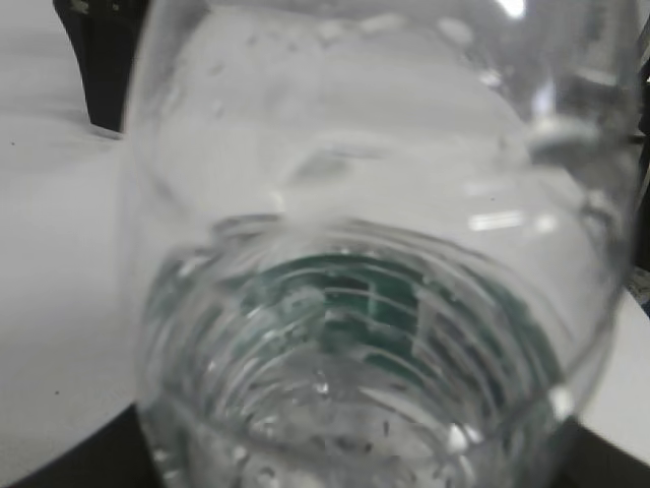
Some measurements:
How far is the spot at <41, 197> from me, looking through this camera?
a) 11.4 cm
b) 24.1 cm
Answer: b
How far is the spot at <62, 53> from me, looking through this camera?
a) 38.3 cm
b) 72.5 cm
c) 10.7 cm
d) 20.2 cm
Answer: a
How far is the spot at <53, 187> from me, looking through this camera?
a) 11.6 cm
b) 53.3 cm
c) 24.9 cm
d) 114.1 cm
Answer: c
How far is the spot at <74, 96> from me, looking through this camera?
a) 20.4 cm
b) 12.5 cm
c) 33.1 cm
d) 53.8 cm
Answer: c
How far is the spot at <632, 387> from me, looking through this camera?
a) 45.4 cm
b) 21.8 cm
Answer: b
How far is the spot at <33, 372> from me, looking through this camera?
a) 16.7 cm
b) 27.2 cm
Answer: a
